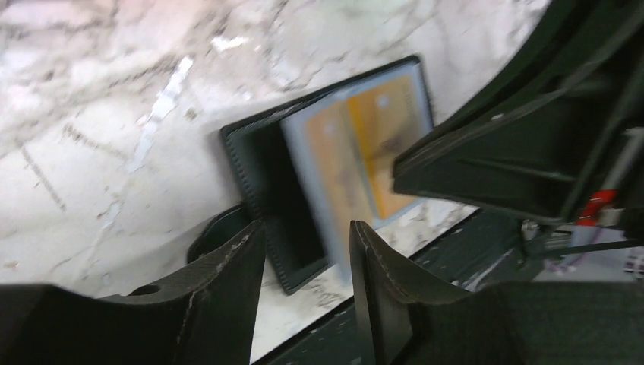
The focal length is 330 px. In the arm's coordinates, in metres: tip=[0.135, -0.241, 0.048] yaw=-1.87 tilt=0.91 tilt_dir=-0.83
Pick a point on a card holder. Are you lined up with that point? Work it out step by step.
Card holder: pixel (276, 204)
Where the gripper would land, going straight down: (271, 212)
Error right in the image ≈ 0.002 m
Error up in the image ≈ 0.005 m
Image right, in the arm's axes = (cos(yaw), sin(yaw)) = (cos(-1.87), sin(-1.87)) = (-0.295, -0.956)
Image up, in the arm's axes = (-sin(yaw), cos(yaw)) = (0.956, -0.295)
Move = error right × image right + error up × image up = 0.002 × (-0.295, -0.956) + 0.005 × (0.956, -0.295) = (0.004, -0.003) m
Target = tip + move = (0.135, -0.241) + (0.004, -0.003) = (0.139, -0.244) m
Distance to move = √(0.004² + (-0.003)²) = 0.005 m
Lined up (within 0.02 m)? 0.005 < 0.02, so yes
